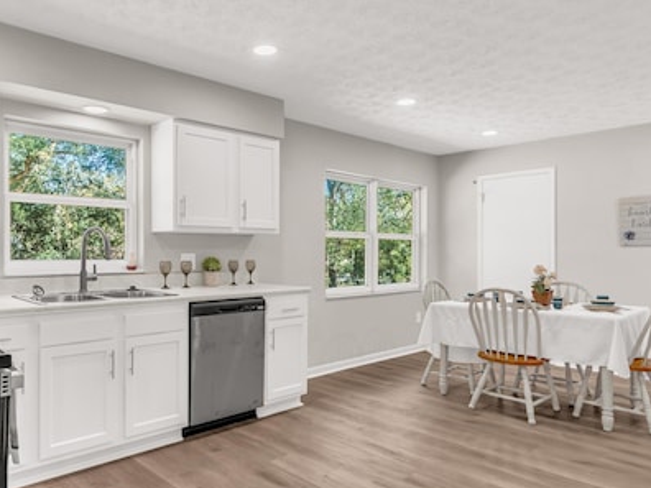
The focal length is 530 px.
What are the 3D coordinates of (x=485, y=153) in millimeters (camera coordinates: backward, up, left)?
(-6592, 1075, -1874)

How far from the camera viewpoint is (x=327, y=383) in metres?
4.88

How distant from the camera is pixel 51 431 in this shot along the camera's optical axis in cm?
256

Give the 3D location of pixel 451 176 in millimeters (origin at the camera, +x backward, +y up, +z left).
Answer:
(-6911, 847, -1550)

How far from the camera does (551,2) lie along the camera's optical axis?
285 cm

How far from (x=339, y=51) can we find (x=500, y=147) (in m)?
3.58

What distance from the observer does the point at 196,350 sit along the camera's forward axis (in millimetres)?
3278

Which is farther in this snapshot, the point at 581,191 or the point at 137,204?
the point at 581,191

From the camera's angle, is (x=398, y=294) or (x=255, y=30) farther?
(x=398, y=294)

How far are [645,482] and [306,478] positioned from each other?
5.86 feet

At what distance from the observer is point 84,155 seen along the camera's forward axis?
11.6 ft

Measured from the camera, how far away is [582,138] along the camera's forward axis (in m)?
5.85

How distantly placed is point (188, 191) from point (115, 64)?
0.95 metres

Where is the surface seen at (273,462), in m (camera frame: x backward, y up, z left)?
(-2.98, -1.26, 0.31)

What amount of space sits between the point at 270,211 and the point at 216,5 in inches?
73.0

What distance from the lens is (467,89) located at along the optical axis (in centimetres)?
425

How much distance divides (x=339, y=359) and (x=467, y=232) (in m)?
2.42

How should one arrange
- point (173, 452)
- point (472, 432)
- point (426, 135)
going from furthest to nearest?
point (426, 135) → point (472, 432) → point (173, 452)

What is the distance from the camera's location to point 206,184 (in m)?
3.80

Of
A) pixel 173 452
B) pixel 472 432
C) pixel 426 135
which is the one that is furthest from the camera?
pixel 426 135

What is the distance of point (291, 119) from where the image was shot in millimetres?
5044

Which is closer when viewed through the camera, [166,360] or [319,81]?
[166,360]

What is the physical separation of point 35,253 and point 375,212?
384 centimetres
